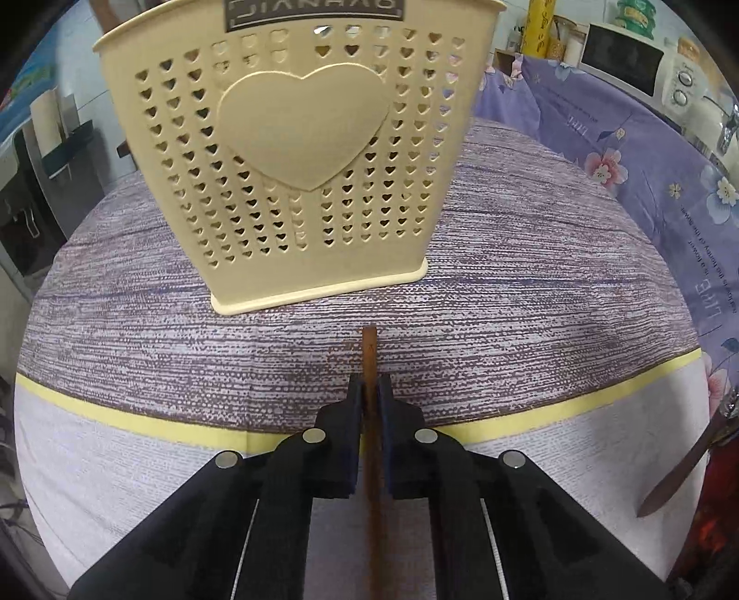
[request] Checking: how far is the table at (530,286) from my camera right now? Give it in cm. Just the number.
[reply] 17.2
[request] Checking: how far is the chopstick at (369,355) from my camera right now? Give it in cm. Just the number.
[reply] 13.1
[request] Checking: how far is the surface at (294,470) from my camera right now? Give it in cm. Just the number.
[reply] 6.3
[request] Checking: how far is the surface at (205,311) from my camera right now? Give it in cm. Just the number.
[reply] 14.8
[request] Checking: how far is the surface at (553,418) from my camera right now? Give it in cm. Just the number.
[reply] 12.0
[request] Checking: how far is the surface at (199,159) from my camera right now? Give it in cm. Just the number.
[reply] 7.5
